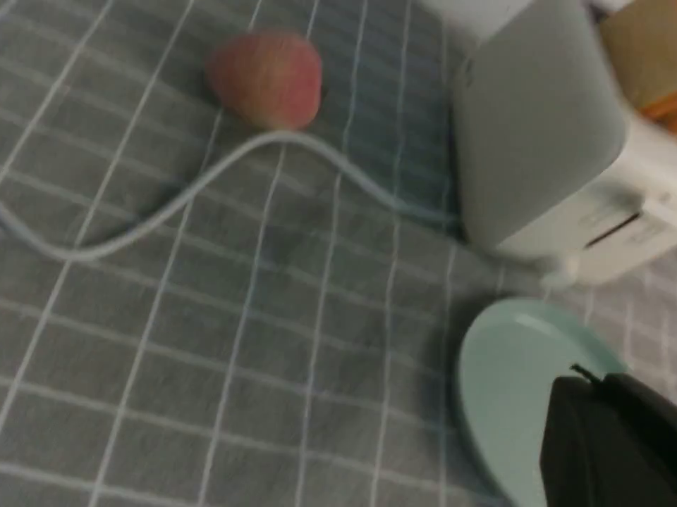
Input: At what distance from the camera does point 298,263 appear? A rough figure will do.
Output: 0.37 m.
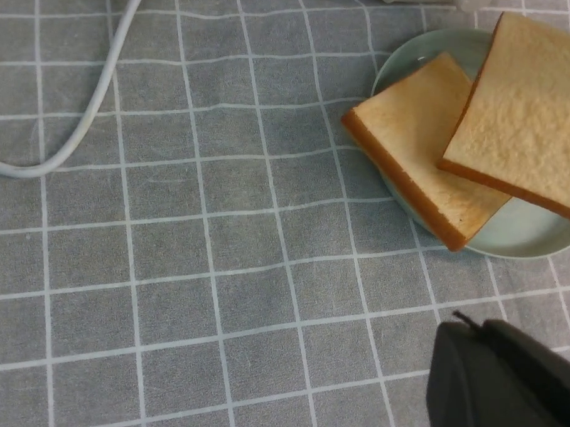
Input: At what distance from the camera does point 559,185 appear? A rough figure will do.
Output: 0.34 m.
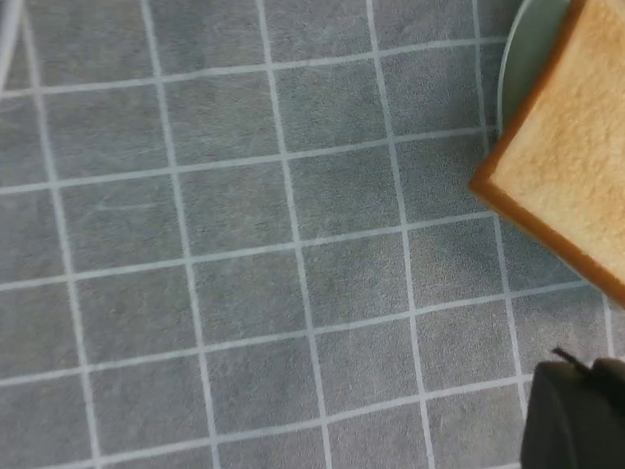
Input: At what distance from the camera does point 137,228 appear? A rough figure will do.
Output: 0.29 m.
